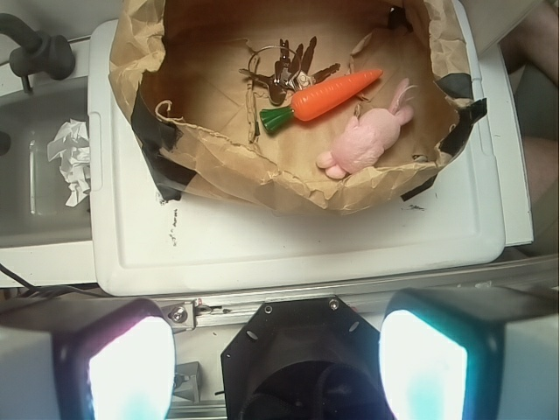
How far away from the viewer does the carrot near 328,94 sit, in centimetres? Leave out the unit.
26.8
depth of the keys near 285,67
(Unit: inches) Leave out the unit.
11.4
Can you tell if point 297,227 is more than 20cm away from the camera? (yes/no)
yes
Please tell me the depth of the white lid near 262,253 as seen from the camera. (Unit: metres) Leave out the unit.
0.280
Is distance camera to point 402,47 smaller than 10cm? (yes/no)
no
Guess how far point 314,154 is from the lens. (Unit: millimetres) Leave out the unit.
284
